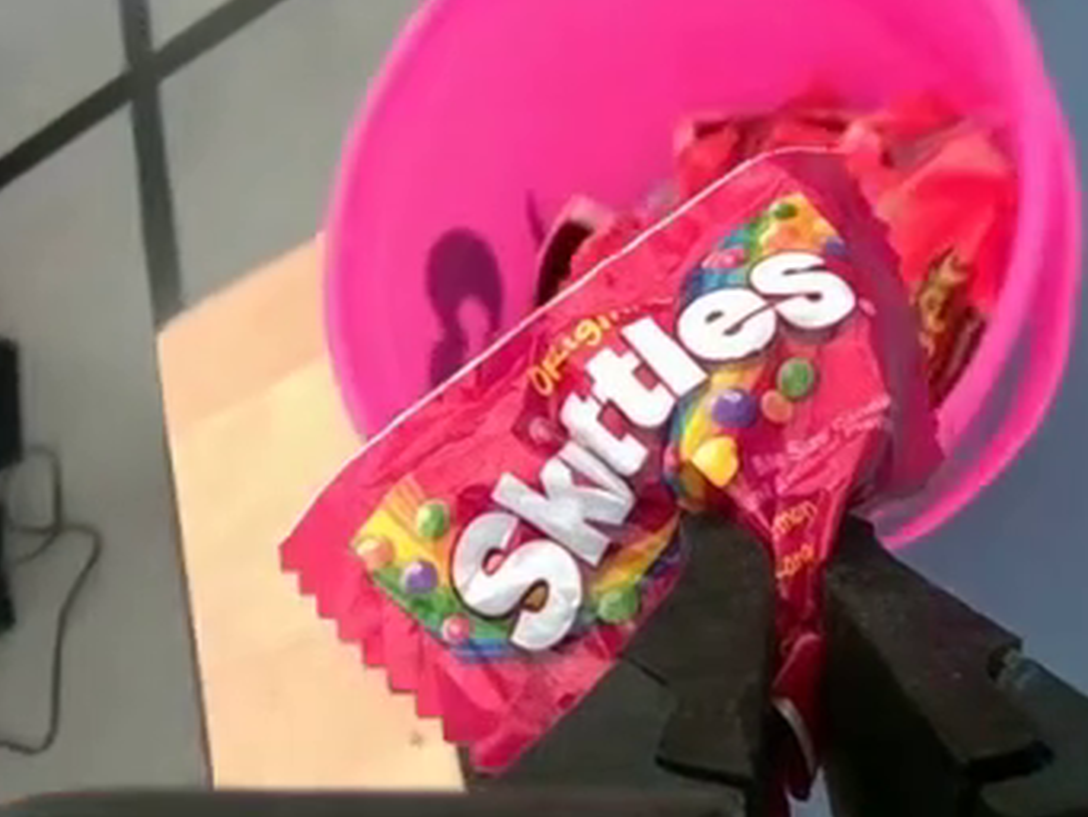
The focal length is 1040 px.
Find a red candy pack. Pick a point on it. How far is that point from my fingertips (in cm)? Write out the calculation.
Where the fingertips would meet: pixel (777, 586), depth: about 11.0 cm
Red candy pack: pixel (706, 384), depth: about 10.8 cm
Forward = object depth - fingertip depth = 10.8 - 11.0 = -0.2 cm
Right of the fingertips: about -0.7 cm
Down from the fingertips: about -2.1 cm
Total distance = sqrt(forward^2 + right^2 + down^2) = sqrt((-0.2)^2 + (-0.7)^2 + (-2.1)^2) = 2.2 cm
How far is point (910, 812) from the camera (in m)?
0.067
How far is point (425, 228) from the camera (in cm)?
23.8
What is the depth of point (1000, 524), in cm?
26.1
